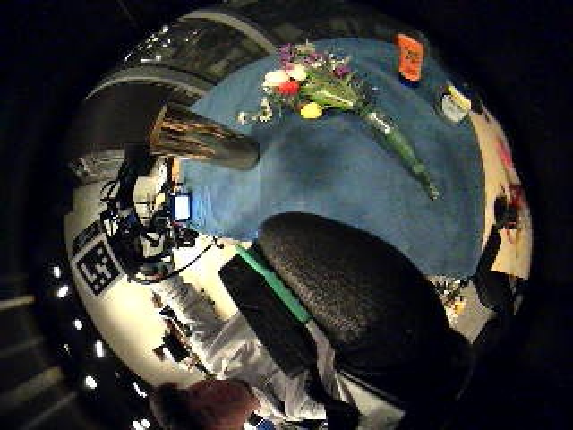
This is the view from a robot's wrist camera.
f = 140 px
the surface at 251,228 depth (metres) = 0.370
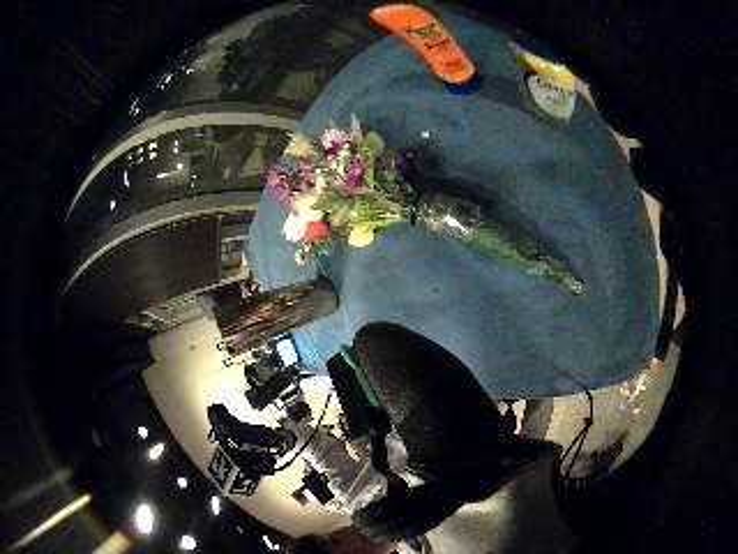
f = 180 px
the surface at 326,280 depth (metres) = 0.374
